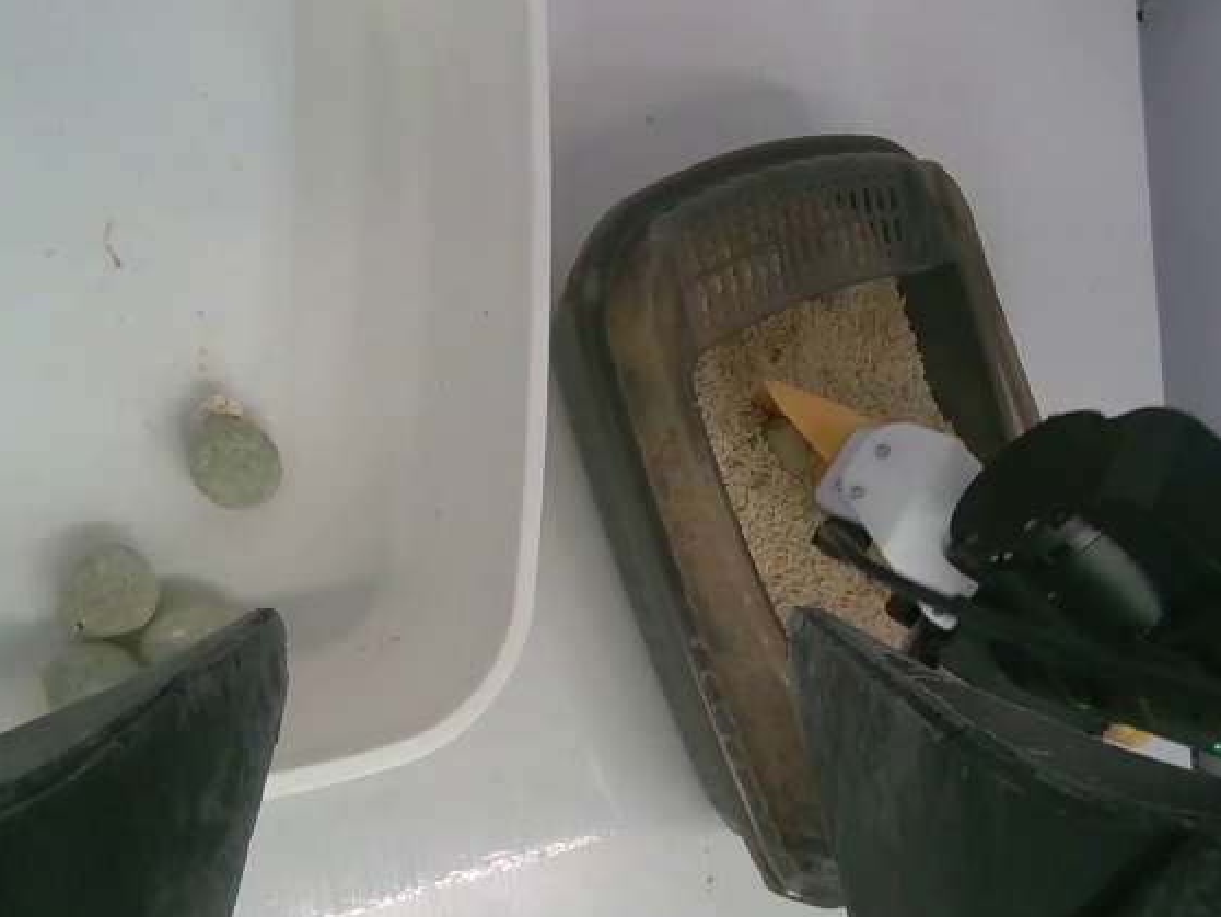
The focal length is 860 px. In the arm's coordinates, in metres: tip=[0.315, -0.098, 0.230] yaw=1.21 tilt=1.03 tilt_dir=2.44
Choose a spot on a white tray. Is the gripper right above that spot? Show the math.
White tray: pixel (119, 209)
Going straight down, the gripper lands at: (275, 602)
Error right in the picture ≈ -0.060 m
Error up in the picture ≈ 0.146 m
Picture right, in the arm's axes = (cos(yaw), sin(yaw)) = (cos(1.21), sin(1.21)) = (0.353, 0.936)
Picture up, in the arm's axes = (-sin(yaw), cos(yaw)) = (-0.936, 0.353)
Move = error right * picture right + error up * picture up = -0.060 * (0.353, 0.936) + 0.146 * (-0.936, 0.353) = (-0.158, -0.005) m
Target = tip + move = (0.315, -0.098) + (-0.158, -0.005) = (0.157, -0.103) m
Length of the move = sqrt((-0.158)^2 + (-0.005)^2) = 0.158 m
Lined up (within 0.02 m)? 0.158 >= 0.02, so no
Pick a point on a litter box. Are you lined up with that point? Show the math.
Litter box: pixel (766, 226)
Going straight down, the gripper lands at: (275, 602)
Error right in the picture ≈ 0.197 m
Error up in the picture ≈ 0.165 m
Picture right, in the arm's axes = (cos(yaw), sin(yaw)) = (cos(1.21), sin(1.21)) = (0.353, 0.936)
Picture up, in the arm's axes = (-sin(yaw), cos(yaw)) = (-0.936, 0.353)
Move = error right * picture right + error up * picture up = 0.197 * (0.353, 0.936) + 0.165 * (-0.936, 0.353) = (-0.085, 0.243) m
Target = tip + move = (0.315, -0.098) + (-0.085, 0.243) = (0.230, 0.145) m
Length of the move = sqrt((-0.085)^2 + 0.243^2) = 0.257 m
Lined up (within 0.02 m)? 0.257 >= 0.02, so no
